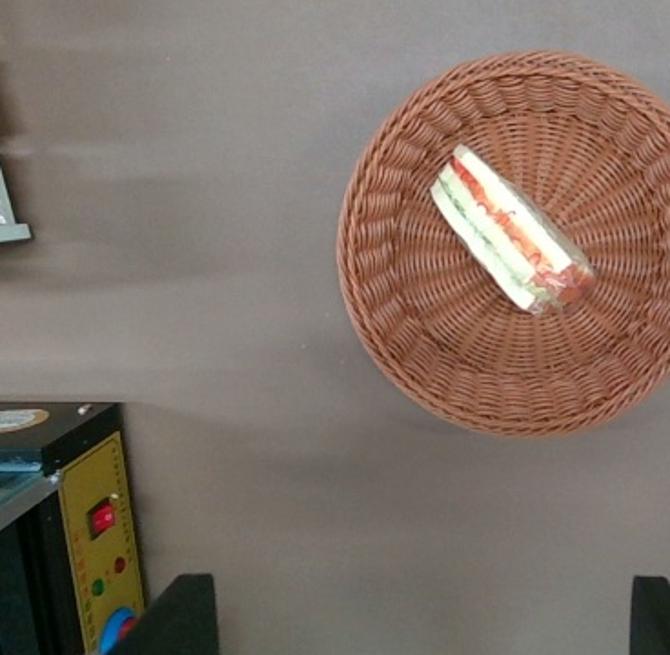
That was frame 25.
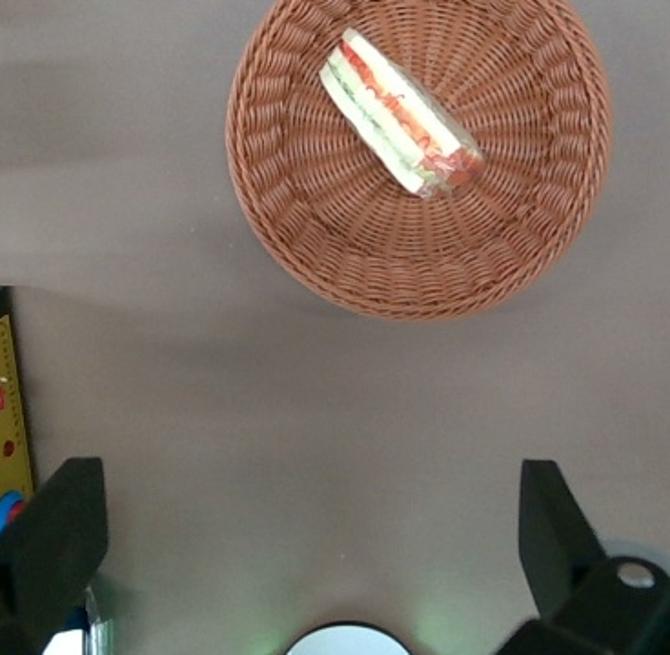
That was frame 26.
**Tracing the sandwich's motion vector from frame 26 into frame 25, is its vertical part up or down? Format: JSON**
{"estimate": "down"}

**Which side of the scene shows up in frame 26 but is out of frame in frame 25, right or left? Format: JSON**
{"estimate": "right"}

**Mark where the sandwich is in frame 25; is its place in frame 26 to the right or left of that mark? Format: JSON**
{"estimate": "left"}

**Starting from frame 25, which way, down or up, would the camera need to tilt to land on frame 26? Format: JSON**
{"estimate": "down"}

